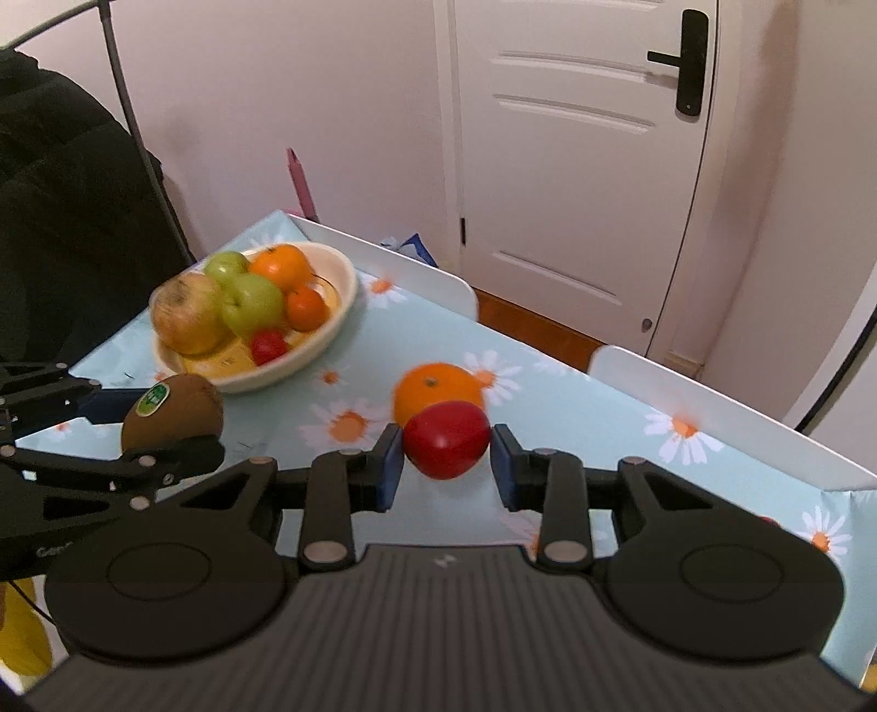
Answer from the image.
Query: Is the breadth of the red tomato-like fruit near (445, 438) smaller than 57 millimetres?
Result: yes
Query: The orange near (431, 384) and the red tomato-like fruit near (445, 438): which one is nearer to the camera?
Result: the red tomato-like fruit
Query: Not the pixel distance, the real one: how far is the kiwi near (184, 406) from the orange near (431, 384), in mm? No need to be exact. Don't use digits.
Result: one hundred forty millimetres
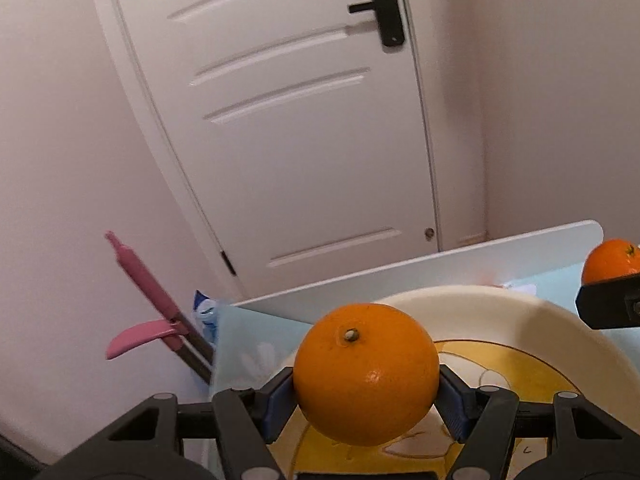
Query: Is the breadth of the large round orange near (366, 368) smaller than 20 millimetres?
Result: no
